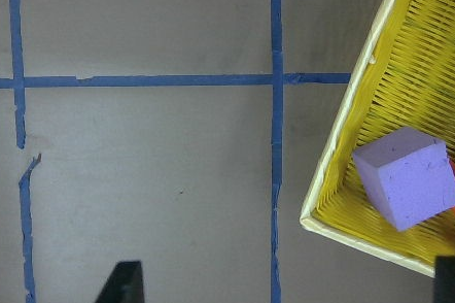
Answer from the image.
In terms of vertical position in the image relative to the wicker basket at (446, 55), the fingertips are further down.
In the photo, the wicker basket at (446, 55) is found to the right of the gripper.
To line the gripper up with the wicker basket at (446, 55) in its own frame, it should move 0.167 metres to the right and 0.067 metres up.
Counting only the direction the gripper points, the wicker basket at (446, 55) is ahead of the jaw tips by 0.294 metres.
